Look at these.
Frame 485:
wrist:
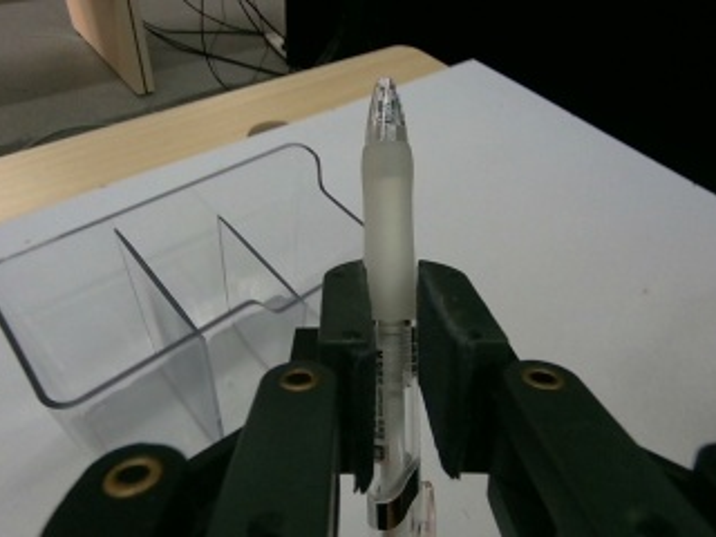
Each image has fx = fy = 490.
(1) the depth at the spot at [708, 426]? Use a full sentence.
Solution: Relative to the camera, the spot at [708, 426] sits at a depth of 263 mm.
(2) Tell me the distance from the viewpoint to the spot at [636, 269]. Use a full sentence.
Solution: Relative to the camera, the spot at [636, 269] sits at a depth of 338 mm.
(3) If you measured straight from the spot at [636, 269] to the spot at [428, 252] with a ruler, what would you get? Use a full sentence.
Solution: The actual distance between the spot at [636, 269] and the spot at [428, 252] is close to 148 mm.
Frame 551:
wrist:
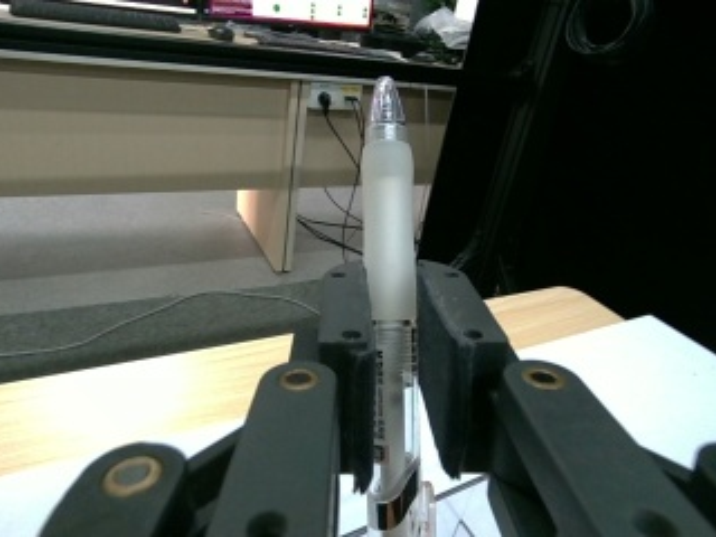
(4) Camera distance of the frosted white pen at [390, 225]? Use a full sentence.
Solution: The frosted white pen at [390, 225] is at a depth of 92 mm.
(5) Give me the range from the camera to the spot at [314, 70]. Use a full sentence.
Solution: The spot at [314, 70] appears at a camera distance of 1012 mm.
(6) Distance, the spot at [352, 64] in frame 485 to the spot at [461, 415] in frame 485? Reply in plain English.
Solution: Straight-line distance, the spot at [352, 64] in frame 485 to the spot at [461, 415] in frame 485: 518 mm.
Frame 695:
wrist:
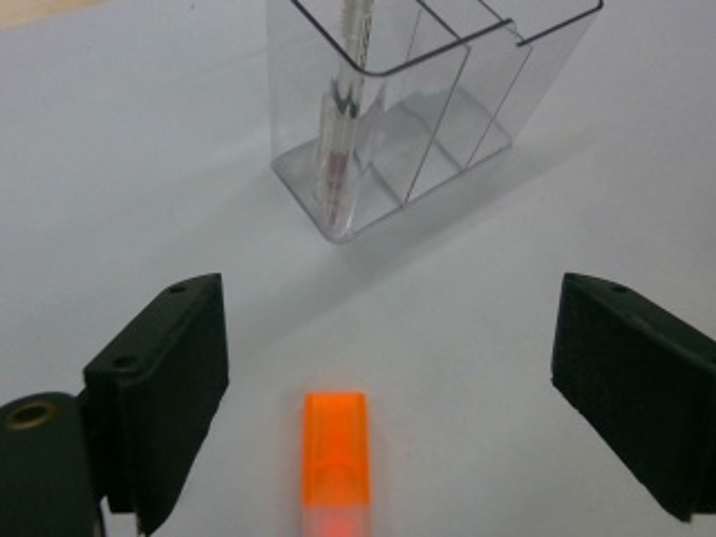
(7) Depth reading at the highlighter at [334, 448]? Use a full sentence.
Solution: The estimated depth of the highlighter at [334, 448] from the camera is 177 mm.
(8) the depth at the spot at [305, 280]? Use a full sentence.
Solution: Along the camera's viewing axis, the spot at [305, 280] is 223 mm out.
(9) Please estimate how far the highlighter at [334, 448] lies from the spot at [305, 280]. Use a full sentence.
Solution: The distance from the highlighter at [334, 448] to the spot at [305, 280] is 77 mm.
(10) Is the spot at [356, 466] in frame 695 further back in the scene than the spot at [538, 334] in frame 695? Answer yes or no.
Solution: No.
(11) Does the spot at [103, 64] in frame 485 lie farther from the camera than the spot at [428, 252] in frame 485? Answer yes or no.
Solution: Yes.
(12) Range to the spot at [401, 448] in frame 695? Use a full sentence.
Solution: The distance between the lens and the spot at [401, 448] in frame 695 is 196 mm.
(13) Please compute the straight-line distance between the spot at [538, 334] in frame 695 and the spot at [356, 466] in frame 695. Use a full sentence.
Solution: The direct distance between the spot at [538, 334] in frame 695 and the spot at [356, 466] in frame 695 works out to 107 mm.
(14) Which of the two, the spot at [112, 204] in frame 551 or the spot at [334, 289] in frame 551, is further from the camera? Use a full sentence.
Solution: Looking at the spot at [112, 204] in frame 551 and the spot at [334, 289] in frame 551, the one further back is the spot at [112, 204] in frame 551.
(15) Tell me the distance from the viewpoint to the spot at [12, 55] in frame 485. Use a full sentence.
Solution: The camera sees the spot at [12, 55] in frame 485 at a depth of 1695 mm.
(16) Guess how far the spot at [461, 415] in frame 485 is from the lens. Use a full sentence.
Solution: From where the picture was taken, the spot at [461, 415] in frame 485 is about 73 mm away.
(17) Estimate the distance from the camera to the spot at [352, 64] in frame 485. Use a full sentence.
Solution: The spot at [352, 64] in frame 485 is at a depth of 529 mm.
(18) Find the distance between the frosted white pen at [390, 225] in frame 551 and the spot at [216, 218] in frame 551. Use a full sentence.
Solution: Between the frosted white pen at [390, 225] in frame 551 and the spot at [216, 218] in frame 551, the distance is 2152 mm.
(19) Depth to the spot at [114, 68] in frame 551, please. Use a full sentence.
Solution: From where the picture was taken, the spot at [114, 68] in frame 551 is about 1268 mm away.
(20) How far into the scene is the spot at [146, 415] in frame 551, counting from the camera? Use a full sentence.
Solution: The camera sees the spot at [146, 415] in frame 551 at a depth of 326 mm.
